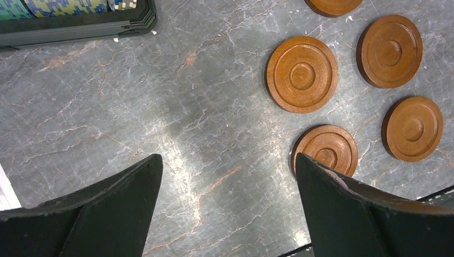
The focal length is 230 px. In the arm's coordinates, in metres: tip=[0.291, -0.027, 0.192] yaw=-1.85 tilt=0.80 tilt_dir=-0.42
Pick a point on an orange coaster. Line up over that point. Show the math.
Orange coaster: pixel (301, 68)
Spot straight below the gripper: (210, 131)
Error right in the image ≈ 0.133 m
Error up in the image ≈ 0.088 m
Image right, in the arm's axes = (cos(yaw), sin(yaw)) = (cos(-1.85), sin(-1.85)) = (-0.276, -0.961)
Image up, in the arm's axes = (-sin(yaw), cos(yaw)) = (0.961, -0.276)
Move = error right × image right + error up × image up = 0.133 × (-0.276, -0.961) + 0.088 × (0.961, -0.276) = (0.048, -0.152) m
New position = tip + move = (0.291, -0.027) + (0.048, -0.152) = (0.339, -0.179) m
Length of the move = √(0.048² + (-0.152)²) = 0.159 m
Already lined up (within 0.02 m)? 0.159 ≥ 0.02, so no
